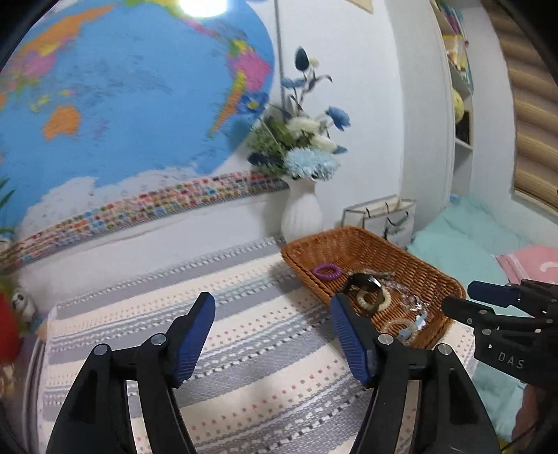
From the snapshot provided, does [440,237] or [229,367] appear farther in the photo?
[440,237]

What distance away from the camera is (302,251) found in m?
0.40

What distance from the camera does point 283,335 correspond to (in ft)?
0.94

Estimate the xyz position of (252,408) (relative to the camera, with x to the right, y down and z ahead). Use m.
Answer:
(-0.025, 0.192, 0.188)

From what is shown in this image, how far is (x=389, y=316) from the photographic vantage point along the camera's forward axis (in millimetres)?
269

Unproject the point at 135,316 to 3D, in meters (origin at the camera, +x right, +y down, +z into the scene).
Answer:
(-0.251, 0.141, 0.312)

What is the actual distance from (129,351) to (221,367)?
8.41 inches

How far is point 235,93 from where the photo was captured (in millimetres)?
368

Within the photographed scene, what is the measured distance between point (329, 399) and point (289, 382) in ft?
0.17

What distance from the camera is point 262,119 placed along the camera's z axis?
16.00 inches

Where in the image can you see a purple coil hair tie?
(325, 271)

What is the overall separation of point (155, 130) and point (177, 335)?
0.39m

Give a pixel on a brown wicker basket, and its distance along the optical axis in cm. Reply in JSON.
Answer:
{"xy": [412, 262], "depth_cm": 31.6}

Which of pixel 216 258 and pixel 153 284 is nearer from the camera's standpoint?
pixel 153 284

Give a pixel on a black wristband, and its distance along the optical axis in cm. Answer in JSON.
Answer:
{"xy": [363, 285], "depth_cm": 29.2}

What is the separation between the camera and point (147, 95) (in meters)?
0.29

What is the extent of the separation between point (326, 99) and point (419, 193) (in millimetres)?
540

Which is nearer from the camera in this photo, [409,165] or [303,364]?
[303,364]

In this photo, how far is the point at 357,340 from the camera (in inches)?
3.05

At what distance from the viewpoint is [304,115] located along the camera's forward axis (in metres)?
0.44
